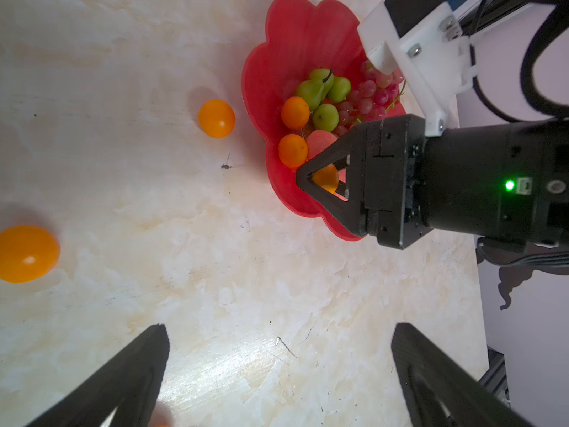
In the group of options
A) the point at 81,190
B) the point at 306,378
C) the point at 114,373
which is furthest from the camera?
the point at 306,378

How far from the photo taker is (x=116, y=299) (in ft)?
0.60

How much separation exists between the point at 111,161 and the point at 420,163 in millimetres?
219

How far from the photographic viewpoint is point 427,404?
8.2cm

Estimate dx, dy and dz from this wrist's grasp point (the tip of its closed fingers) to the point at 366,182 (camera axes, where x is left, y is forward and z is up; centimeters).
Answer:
(-4.9, 3.7, 6.3)

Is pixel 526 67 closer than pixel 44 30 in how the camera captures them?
Yes

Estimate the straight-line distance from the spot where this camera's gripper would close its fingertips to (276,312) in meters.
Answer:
0.17

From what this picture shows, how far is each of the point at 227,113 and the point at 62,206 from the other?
0.14 metres

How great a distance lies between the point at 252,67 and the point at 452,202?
18.0 centimetres

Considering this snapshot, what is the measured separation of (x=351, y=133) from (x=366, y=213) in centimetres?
4.8

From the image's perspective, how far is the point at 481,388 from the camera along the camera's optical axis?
0.07m

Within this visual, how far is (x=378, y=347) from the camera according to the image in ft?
1.15

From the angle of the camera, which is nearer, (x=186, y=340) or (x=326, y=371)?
(x=186, y=340)

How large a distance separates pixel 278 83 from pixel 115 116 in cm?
16.6

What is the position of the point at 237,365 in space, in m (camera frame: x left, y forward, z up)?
(0.046, 0.234, -0.136)

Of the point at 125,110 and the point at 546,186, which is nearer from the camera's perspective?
the point at 546,186

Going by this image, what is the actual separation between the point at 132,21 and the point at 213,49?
0.07 m

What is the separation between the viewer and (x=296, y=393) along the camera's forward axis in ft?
0.89

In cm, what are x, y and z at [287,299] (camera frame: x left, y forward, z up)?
(-0.3, 26.9, -8.9)

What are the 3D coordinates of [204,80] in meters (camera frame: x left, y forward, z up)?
(0.079, 0.229, 0.123)

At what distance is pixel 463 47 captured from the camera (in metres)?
0.14

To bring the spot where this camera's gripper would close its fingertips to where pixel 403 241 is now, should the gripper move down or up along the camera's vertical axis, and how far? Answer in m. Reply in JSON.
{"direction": "up", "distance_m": 0.034}

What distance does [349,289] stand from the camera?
324 mm

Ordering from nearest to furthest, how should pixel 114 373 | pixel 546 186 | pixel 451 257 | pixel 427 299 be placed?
pixel 114 373 < pixel 546 186 < pixel 427 299 < pixel 451 257

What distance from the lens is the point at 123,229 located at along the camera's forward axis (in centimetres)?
18.7

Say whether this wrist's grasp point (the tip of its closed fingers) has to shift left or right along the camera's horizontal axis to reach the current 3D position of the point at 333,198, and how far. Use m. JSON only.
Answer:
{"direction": "right", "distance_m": 0.039}

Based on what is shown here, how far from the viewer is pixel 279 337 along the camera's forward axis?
0.857ft
